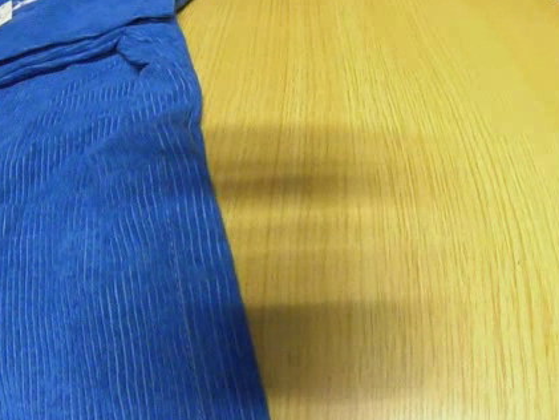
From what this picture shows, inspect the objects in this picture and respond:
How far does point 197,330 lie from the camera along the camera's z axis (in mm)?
146

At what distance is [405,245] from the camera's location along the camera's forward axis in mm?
168

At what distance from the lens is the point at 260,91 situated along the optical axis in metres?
0.231

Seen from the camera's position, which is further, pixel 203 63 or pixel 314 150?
pixel 203 63

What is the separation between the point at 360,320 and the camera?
0.490 feet

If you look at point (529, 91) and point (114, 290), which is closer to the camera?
point (114, 290)

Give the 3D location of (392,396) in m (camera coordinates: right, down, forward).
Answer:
(0.041, 0.072, 0.132)

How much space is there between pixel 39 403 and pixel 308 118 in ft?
0.625

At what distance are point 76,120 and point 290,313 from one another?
0.560 ft

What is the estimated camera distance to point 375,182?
7.38 inches

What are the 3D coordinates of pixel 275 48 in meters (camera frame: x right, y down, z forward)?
(-0.001, -0.121, 0.260)

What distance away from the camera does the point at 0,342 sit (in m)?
0.142

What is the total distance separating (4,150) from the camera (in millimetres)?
210

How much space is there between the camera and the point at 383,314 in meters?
0.150

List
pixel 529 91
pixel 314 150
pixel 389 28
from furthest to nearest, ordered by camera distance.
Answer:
pixel 389 28
pixel 529 91
pixel 314 150

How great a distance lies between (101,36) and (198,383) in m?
0.262

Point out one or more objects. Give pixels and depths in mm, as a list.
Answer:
- worktop (495,274): 158 mm
- garment (31,328): 146 mm

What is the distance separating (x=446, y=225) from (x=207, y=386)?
12.2 centimetres
